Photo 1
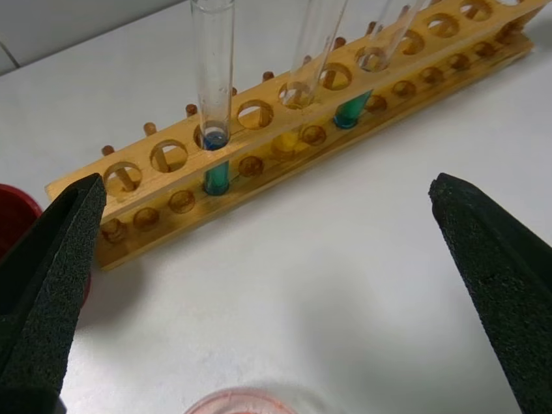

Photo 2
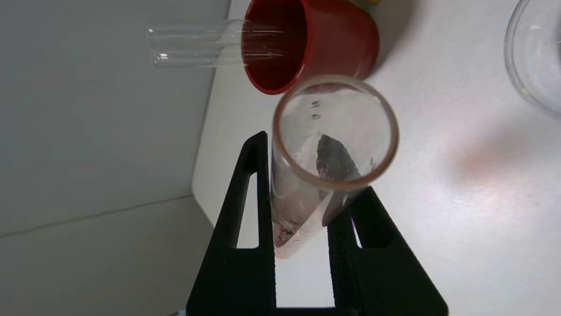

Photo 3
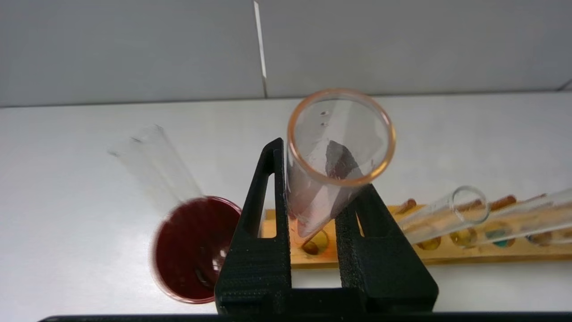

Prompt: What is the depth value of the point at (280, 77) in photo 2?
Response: Somewhere near 0.282 metres.

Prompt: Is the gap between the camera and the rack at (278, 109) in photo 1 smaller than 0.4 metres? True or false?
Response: True.

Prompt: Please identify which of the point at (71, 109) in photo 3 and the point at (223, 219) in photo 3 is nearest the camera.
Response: Looks like the point at (223, 219) in photo 3.

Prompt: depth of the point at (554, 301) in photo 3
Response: Close to 0.279 metres.

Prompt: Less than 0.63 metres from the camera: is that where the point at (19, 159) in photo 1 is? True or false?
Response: True.

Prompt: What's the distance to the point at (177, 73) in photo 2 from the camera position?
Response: About 0.454 metres from the camera.

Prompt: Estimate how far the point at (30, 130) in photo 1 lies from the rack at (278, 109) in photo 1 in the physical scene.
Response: approx 0.225 metres

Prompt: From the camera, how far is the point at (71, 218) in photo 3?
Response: I'd say 0.331 metres.

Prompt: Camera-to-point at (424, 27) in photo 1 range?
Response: 0.302 metres from the camera.

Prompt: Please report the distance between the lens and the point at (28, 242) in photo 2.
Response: Estimated at 0.478 metres.

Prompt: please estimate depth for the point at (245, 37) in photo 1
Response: 0.387 metres, roughly.

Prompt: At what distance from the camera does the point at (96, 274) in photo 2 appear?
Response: 0.608 metres from the camera.

